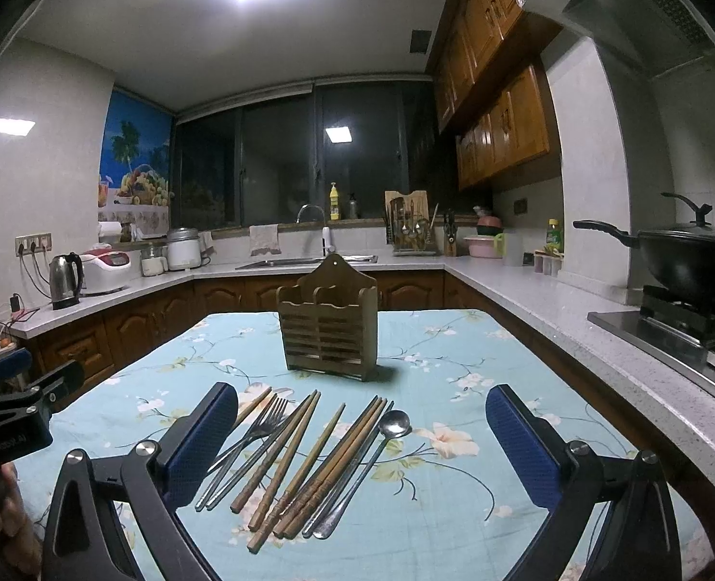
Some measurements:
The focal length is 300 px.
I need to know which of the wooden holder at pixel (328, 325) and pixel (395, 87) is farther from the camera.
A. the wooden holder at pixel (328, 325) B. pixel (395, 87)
B
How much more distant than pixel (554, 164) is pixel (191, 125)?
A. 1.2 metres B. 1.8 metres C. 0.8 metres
A
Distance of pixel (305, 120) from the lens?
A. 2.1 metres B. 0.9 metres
A
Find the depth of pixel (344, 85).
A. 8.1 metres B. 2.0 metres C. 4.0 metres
B
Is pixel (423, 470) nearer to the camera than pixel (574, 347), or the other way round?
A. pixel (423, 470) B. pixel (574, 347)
A
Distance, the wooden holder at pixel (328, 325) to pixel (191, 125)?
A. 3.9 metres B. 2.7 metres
B
